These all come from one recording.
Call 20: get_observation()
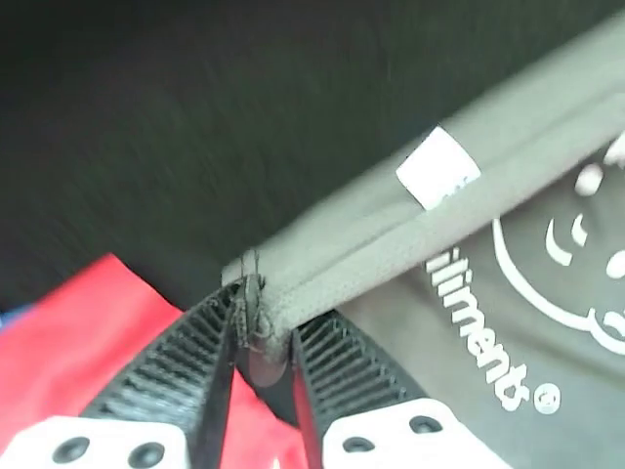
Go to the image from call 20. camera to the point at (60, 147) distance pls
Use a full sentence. The z-distance from the camera to the point at (60, 147) is 8.3 in.
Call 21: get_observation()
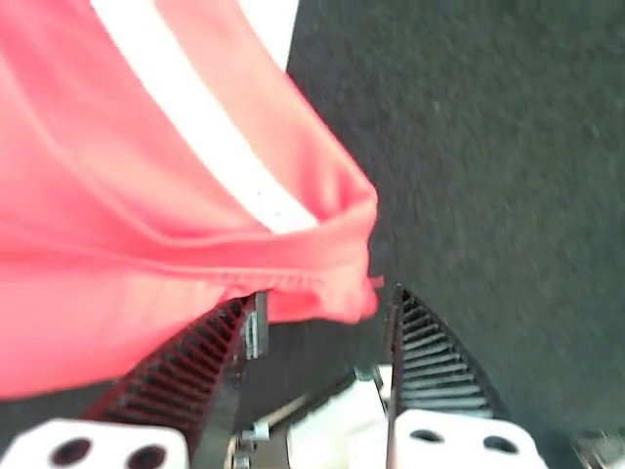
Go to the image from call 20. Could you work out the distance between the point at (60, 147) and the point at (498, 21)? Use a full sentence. Taking depth into account, the point at (60, 147) and the point at (498, 21) are 8.1 in apart.
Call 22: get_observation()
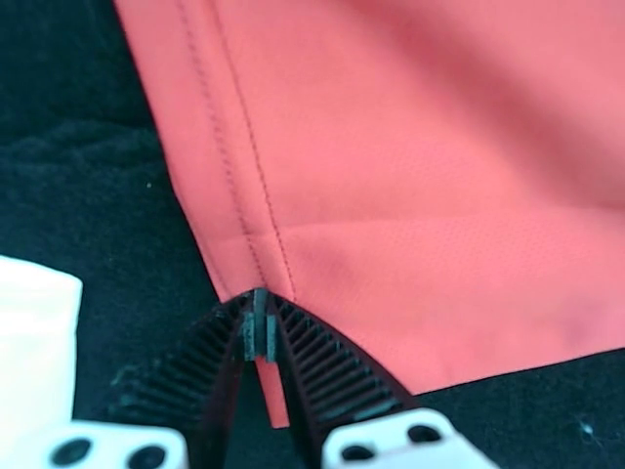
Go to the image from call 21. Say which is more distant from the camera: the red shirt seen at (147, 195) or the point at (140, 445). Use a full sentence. Of the two, the red shirt seen at (147, 195) and the point at (140, 445), the farther is the red shirt seen at (147, 195).
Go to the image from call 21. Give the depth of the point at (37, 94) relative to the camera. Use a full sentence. The camera's distance to the point at (37, 94) comes out to 4.7 in.
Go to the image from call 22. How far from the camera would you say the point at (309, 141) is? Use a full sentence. The point at (309, 141) appears at a camera distance of 5.1 in.
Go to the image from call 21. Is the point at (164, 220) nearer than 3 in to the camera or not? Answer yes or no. no
